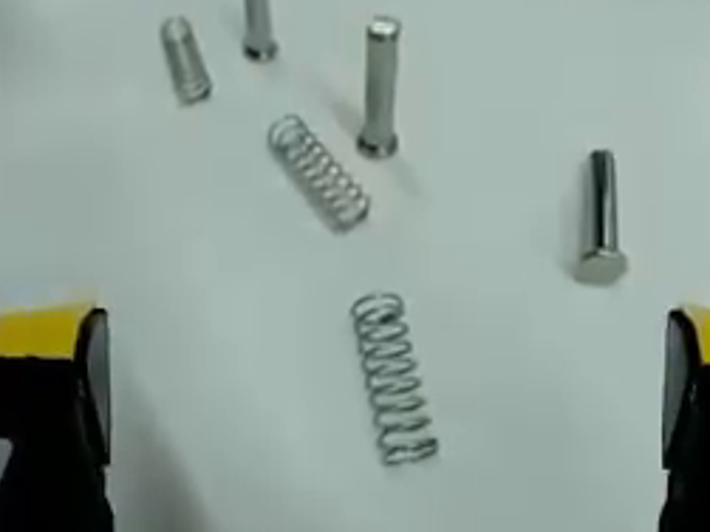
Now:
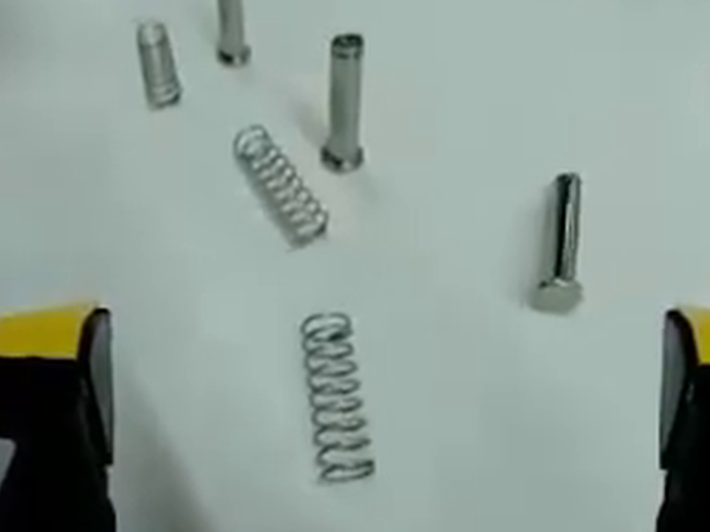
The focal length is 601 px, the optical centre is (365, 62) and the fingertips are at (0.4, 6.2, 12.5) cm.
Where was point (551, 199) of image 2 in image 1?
[587, 174]
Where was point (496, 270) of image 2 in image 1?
[538, 244]
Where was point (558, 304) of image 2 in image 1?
[602, 275]
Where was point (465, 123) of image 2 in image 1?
[494, 108]
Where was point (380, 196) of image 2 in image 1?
[417, 182]
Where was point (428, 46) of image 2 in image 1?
[451, 37]
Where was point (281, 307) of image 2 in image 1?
[323, 292]
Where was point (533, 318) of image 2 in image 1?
[576, 290]
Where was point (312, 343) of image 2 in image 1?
[364, 326]
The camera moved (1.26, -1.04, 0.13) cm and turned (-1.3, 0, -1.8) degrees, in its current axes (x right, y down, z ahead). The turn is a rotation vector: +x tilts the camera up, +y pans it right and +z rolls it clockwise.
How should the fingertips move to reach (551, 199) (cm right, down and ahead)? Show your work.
Match in image 1: (587, 174)
Lens distortion: large, but it has little effect on this depth
Corrected for the turn = (587, 174) rotated by (1.3, 0, 1.8) degrees = (583, 167)
Shift in x = 583 - 551 = 32 px
Pixels from centre = 583 - 365 = 218 px
Depth = (focal length * move right - pixels from centre * move ahead) / shift = (601 * 1.26 - 218 * 0.13) / 32 = (757.26 - 28.34) / 32 = 728.92 / 32 = 22.8 cm
Right of the camera: about 7.4 cm
Down from the camera: about 5.5 cm
Offset = (right, down, depth) - fingertips = (7.4, 5.5, 22.8) - (0.4, 6.2, 12.5) = (7.0, -0.7, 10.3) cm
Between the fingers? no
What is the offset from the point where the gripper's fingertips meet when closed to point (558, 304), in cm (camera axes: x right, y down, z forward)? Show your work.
Match in image 1: (602, 275)
Lens distortion: too large to triangulate
Estimated depth: about 18.6 cm
Right of the camera: about 6.6 cm
Down from the camera: about 8.3 cm
Offset = (right, down, depth) - fingertips = (6.6, 8.3, 18.6) - (0.4, 6.2, 12.5) = (6.2, 2.1, 6.1) cm
Between the fingers? no
